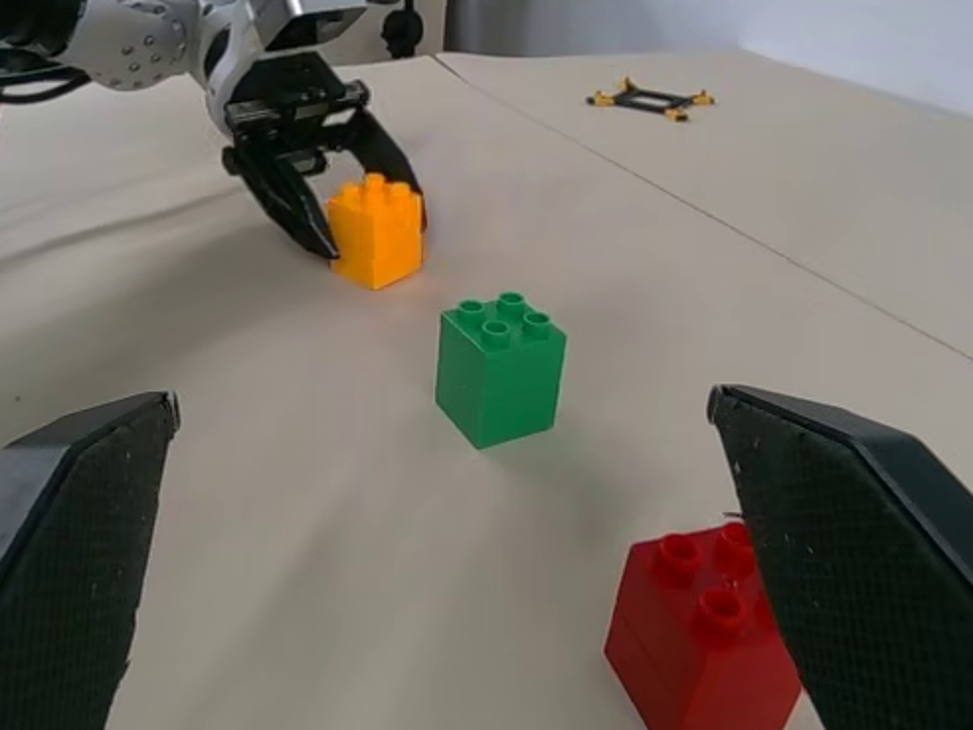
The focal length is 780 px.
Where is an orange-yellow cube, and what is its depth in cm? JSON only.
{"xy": [376, 216], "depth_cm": 34.4}
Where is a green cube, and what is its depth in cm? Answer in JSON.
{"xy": [499, 365], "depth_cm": 25.5}
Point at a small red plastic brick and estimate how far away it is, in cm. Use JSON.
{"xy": [697, 655], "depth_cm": 15.7}
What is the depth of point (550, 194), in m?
0.471
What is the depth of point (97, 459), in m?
0.079
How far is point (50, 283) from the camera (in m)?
0.355
